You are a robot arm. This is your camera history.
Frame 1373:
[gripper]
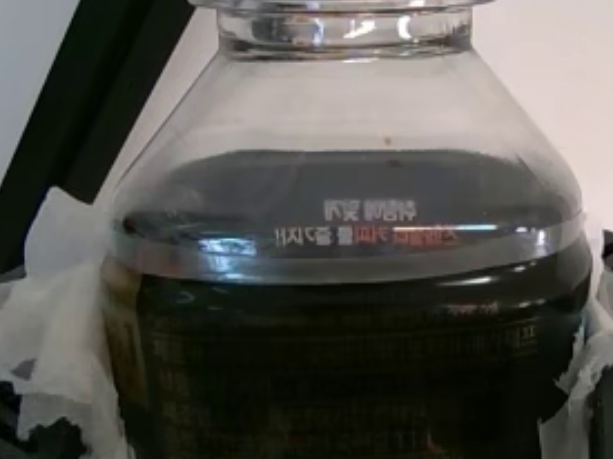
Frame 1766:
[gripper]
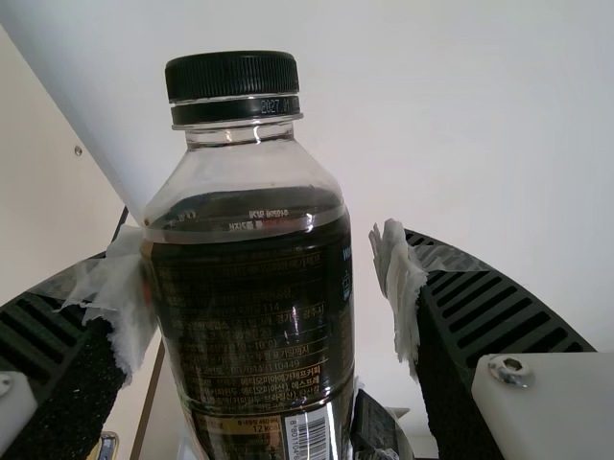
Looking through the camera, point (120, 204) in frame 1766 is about 27.5 inches away.
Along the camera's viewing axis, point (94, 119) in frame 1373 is 15.6 inches out.
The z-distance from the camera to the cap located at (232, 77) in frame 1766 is 3.6 inches.
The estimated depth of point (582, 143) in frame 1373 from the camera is 18.1 inches.
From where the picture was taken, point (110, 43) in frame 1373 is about 14.6 inches away.
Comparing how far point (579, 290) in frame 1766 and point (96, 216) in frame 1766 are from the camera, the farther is point (579, 290) in frame 1766.
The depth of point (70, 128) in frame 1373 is 15.5 inches.
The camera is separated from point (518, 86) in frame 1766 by 20.3 inches.
